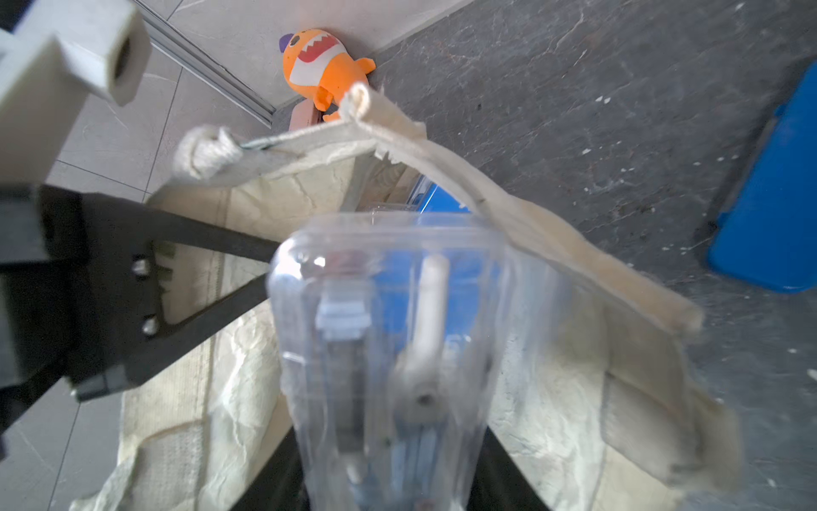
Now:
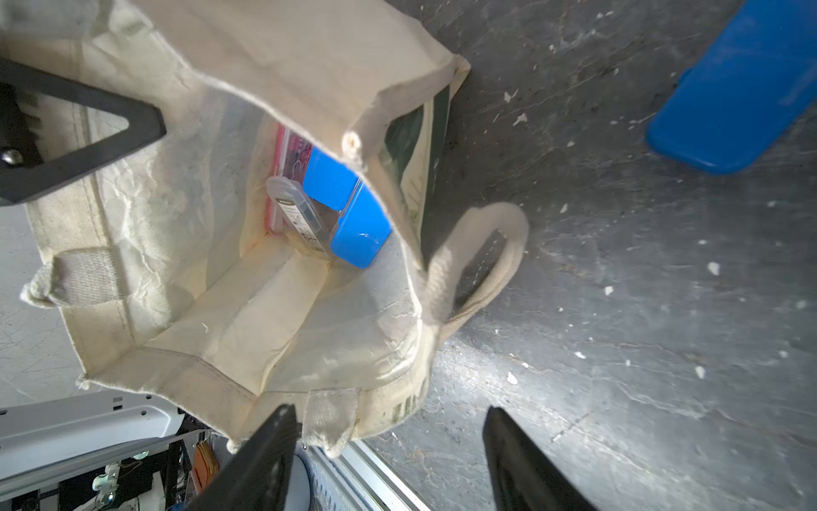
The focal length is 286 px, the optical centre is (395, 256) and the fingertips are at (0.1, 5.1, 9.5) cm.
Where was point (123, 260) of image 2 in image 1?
[212, 436]
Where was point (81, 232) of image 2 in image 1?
[178, 404]
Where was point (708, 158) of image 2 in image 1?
[777, 280]
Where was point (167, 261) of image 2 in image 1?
[258, 427]
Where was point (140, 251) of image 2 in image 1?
[234, 418]
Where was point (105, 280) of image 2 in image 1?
[185, 471]
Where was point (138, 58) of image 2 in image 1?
[278, 200]
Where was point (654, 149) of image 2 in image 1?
[715, 271]
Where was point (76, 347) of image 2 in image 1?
out of view
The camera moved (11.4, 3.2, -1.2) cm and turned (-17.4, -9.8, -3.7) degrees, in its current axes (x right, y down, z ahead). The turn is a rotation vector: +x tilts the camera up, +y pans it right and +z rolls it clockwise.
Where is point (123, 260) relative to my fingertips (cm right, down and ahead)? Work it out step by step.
Same point in image 1: (212, 436)
Lens distortion: small
Corrected for the turn = (212, 436) rotated by (17.4, 9.8, 3.7) degrees = (285, 314)
Shift in x = 285 - 123 = 162 px
Pixels from centre = 285 - 395 = -110 px
Depth = (focal length * move right - pixels from centre * move ahead) / shift = (286 * 11.4 - (-110) * (-1.2)) / 162 = (3260.4 - 132) / 162 = 3128.4 / 162 = 19.3 cm
Right of the camera = (x - centre x) * depth / focal length = (123 - 395) * 19.3 / 286 = -18.4 cm
Down from the camera = (y - centre y) * depth / focal length = (260 - 256) * 19.3 / 286 = 0.3 cm
Offset = (right, down, depth) - fingertips = (-18.4, 0.3, 19.3) - (0.1, 5.1, 9.5) = (-18.5, -4.8, 9.8) cm
Between the fingers? no
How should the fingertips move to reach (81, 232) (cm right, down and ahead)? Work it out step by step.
Same point in image 1: (178, 404)
Lens distortion: small
Corrected for the turn = (178, 404) rotated by (17.4, 9.8, 3.7) degrees = (257, 287)
Shift in x = 257 - 81 = 176 px
Pixels from centre = 257 - 395 = -138 px
Depth = (focal length * move right - pixels from centre * move ahead) / shift = (286 * 11.4 - (-138) * (-1.2)) / 176 = (3260.4 - 165.6) / 176 = 3094.8 / 176 = 17.6 cm
Right of the camera = (x - centre x) * depth / focal length = (81 - 395) * 17.6 / 286 = -19.3 cm
Down from the camera = (y - centre y) * depth / focal length = (232 - 256) * 17.6 / 286 = -1.5 cm
Offset = (right, down, depth) - fingertips = (-19.3, -1.5, 17.6) - (0.1, 5.1, 9.5) = (-19.4, -6.6, 8.1) cm
Between the fingers? no
